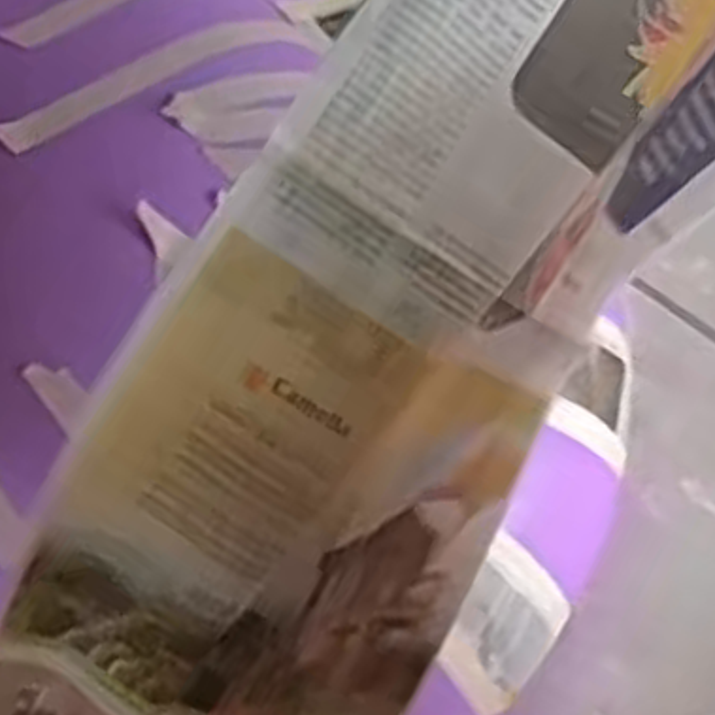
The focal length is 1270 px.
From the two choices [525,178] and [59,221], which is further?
[59,221]

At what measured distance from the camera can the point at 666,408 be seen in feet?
4.782

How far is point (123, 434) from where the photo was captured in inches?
16.42

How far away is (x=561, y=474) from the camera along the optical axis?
1402 mm

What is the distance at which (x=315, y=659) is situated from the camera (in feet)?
1.788

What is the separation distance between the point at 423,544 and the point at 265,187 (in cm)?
23.2

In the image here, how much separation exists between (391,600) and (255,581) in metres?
0.148

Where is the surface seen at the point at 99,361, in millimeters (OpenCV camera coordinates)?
(-171, 2, 846)

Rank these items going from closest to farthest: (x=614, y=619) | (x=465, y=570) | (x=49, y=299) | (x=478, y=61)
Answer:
(x=478, y=61), (x=465, y=570), (x=49, y=299), (x=614, y=619)

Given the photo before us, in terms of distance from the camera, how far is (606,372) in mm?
1088

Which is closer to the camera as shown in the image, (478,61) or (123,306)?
(478,61)

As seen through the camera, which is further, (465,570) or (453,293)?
(465,570)

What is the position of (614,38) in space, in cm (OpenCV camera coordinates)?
(8.7, -10.7, 41.9)

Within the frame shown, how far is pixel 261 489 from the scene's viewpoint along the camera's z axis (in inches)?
17.00

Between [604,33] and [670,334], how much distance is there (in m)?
1.105

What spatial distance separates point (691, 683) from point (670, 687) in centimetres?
2.2

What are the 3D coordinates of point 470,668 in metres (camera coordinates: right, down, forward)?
(0.086, 0.234, 1.018)

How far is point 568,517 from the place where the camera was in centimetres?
138.4

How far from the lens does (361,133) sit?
0.395 metres

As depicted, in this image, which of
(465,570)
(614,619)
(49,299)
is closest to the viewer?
(465,570)

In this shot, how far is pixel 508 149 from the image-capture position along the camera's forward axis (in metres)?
0.418

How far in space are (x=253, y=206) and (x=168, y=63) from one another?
1.827 ft
